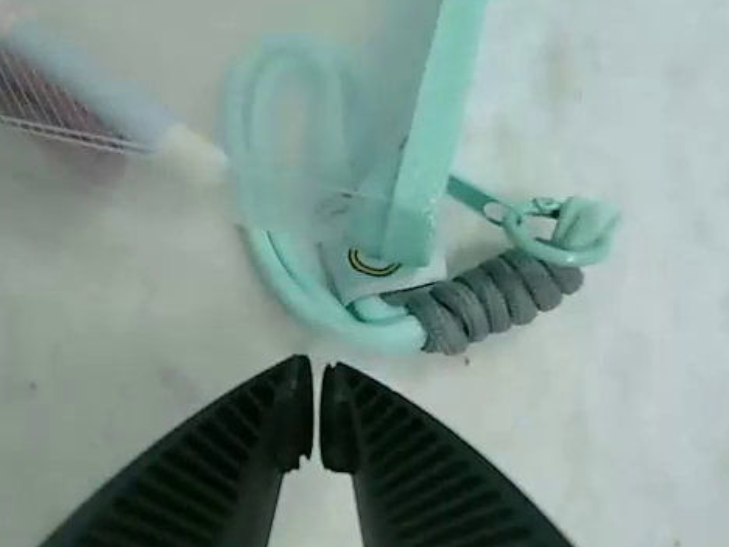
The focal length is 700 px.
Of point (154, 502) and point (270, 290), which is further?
point (270, 290)

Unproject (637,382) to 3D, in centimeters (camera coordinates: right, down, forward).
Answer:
(6.4, 2.6, 16.6)

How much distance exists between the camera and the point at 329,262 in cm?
17.3

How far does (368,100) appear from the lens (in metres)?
0.183

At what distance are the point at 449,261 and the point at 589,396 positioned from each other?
46 mm

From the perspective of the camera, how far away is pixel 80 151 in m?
0.179

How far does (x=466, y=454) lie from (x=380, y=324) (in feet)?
0.217

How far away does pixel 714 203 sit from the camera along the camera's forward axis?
178mm

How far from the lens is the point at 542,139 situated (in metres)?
0.181

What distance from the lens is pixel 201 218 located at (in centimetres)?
17.5

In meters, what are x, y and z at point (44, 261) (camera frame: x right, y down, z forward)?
(-0.078, -0.003, 0.171)

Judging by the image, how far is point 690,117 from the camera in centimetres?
18.4

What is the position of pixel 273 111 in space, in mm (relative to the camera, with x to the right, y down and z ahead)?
(-24, -42, 181)

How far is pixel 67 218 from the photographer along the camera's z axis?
0.174 metres

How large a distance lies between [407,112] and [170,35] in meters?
0.067

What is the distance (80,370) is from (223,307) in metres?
0.036

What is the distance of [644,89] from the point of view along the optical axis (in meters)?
0.185

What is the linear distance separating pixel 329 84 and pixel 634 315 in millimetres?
96

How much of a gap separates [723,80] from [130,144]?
0.508 feet
